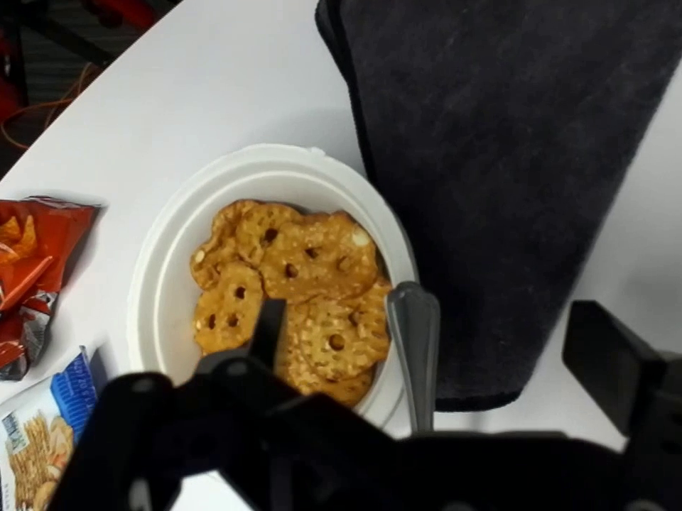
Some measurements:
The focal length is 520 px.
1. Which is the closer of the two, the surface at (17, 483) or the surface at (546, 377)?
the surface at (546, 377)
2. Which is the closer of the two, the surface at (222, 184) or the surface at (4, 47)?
the surface at (222, 184)
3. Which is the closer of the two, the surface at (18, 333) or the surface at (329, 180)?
the surface at (329, 180)
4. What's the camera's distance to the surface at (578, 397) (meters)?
0.226 m
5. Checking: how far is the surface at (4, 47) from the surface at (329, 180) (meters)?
1.998 m
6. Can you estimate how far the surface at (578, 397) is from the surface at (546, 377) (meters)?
0.014 m
